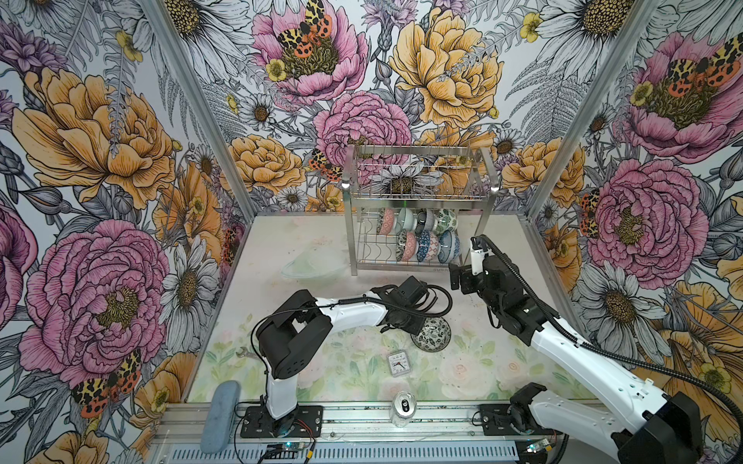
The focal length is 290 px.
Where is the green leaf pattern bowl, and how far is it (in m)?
(444, 220), 1.137 m
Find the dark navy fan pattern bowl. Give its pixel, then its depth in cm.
(425, 219), 104.8 cm
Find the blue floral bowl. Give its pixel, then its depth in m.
(450, 246), 0.973 m
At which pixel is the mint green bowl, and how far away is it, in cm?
(405, 220), 104.7 cm
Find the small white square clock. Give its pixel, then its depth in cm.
(399, 364), 82.7 cm
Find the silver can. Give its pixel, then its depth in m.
(405, 404), 0.655 m
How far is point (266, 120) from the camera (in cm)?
95.1
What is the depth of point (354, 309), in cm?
57.3
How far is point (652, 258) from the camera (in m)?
0.734
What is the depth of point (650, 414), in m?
0.406
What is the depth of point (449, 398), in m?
0.795
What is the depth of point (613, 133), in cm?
85.5
